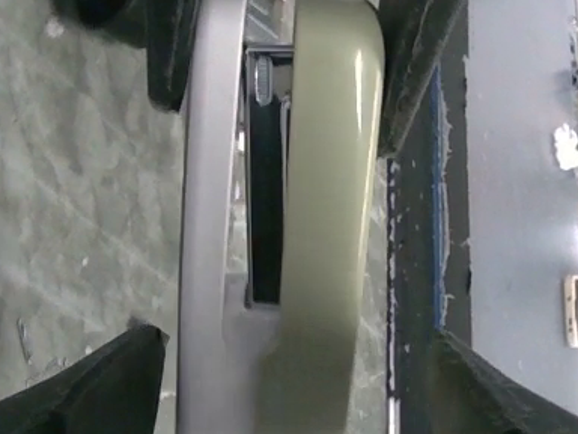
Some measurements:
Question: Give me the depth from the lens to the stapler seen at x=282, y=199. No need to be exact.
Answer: I'd say 13 centimetres.

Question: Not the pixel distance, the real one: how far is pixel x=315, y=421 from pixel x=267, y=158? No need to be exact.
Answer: Roughly 6 centimetres.

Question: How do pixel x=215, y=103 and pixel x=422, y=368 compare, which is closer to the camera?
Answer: pixel x=215, y=103

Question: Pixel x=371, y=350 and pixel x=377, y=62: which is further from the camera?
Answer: Pixel x=371, y=350 sits farther back.

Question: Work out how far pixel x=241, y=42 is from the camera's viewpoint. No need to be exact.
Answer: Maybe 11 centimetres.

